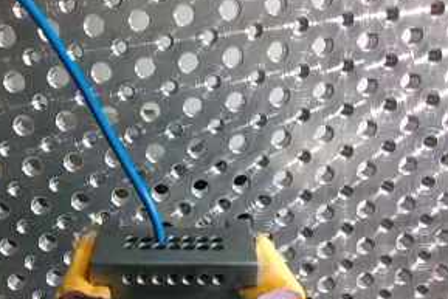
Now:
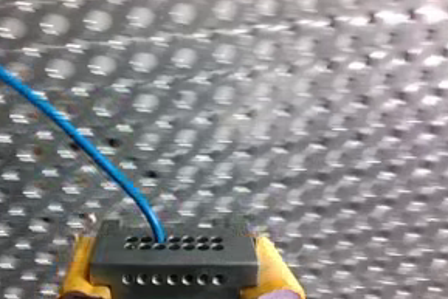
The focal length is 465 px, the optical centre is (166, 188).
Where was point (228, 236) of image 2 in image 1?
on the gripper
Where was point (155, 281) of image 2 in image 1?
moved
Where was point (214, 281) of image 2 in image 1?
moved
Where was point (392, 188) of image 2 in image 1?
out of view
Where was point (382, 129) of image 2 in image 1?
out of view
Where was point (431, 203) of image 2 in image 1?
out of view
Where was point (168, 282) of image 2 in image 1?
moved
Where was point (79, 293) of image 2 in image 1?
on the gripper
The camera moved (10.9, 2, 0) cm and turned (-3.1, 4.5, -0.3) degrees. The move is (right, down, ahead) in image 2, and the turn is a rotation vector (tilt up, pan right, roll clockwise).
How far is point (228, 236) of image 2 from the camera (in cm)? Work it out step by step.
Match in image 1: it moves with the camera, so can't triangulate
Depth ≈ 12.2 cm
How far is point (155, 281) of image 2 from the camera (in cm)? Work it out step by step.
Match in image 1: it moved, so can't triangulate
Depth ≈ 11.4 cm
